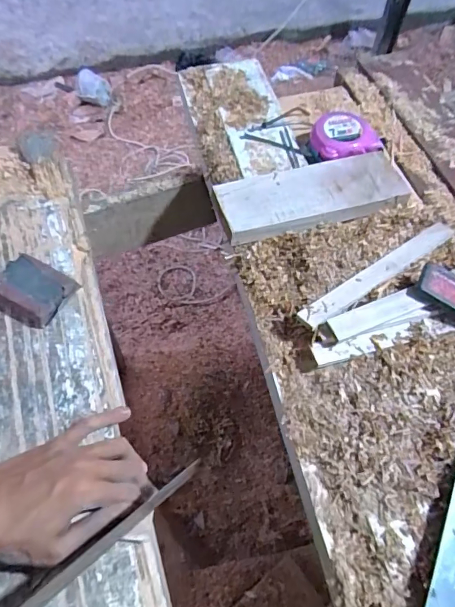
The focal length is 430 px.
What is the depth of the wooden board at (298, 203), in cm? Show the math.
Opposite edges: (222, 216), (401, 175)
True size ≈ 21.8 cm
Size in pixels = √((401 - 222)² + (216 - 175)²) = 184 px
Depth = focal length · true size / size in pixels = 430 · 21.8 / 184 = 50.9 cm
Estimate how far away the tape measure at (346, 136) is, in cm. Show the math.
Opposite edges: (309, 145), (376, 132)
True size ≈ 9.0 cm
Size in pixels = √((376 - 309)² + (145 - 132)²) = 68 px
Depth = focal length · true size / size in pixels = 430 · 9.0 / 68 = 56.9 cm
